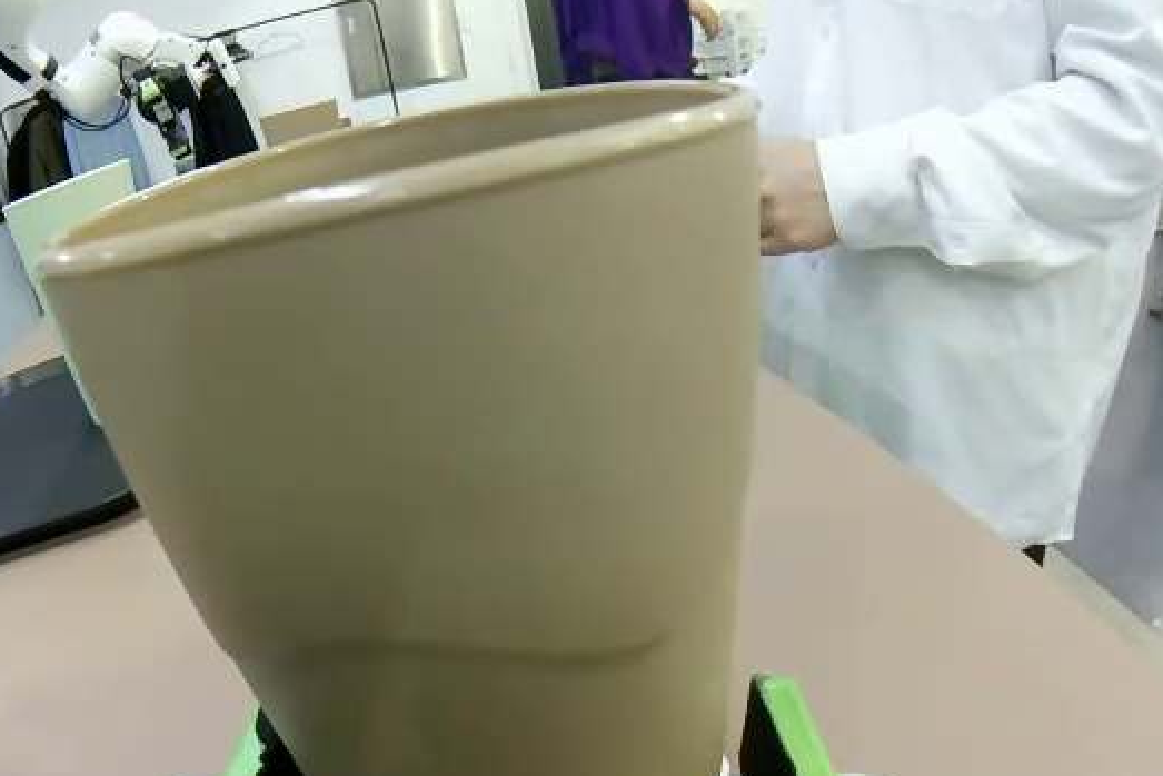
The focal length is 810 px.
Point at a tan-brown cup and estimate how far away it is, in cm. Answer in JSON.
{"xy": [416, 372], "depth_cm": 6.0}
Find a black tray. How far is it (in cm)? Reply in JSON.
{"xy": [16, 472], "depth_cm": 43.9}
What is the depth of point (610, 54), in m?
2.031
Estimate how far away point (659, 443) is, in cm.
6.9
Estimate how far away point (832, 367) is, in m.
0.606
